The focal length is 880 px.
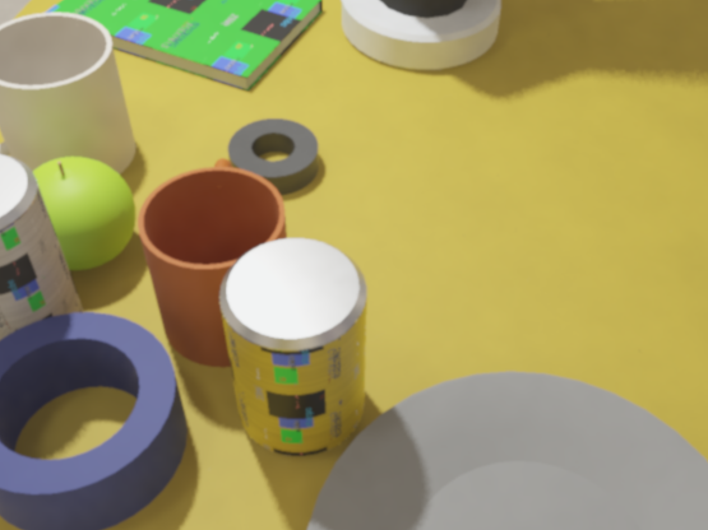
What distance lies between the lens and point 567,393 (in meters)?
0.513

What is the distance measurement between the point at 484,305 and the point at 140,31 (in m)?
0.393

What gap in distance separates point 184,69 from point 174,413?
0.366 metres

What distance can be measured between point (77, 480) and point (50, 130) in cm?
26.5

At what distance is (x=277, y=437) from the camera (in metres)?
0.490

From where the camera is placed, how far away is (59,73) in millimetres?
674

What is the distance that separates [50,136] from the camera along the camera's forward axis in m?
0.613

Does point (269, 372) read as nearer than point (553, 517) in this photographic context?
Yes

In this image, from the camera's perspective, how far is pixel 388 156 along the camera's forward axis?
2.234 ft

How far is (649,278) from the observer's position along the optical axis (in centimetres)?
59.8

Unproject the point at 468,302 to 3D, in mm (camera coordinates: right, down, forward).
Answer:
(77, 25, 583)

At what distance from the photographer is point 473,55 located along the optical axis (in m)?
0.757

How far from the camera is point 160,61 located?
0.757m

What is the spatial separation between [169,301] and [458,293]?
191 mm

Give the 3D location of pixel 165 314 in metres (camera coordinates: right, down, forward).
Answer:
(-0.111, 0.029, 0.532)

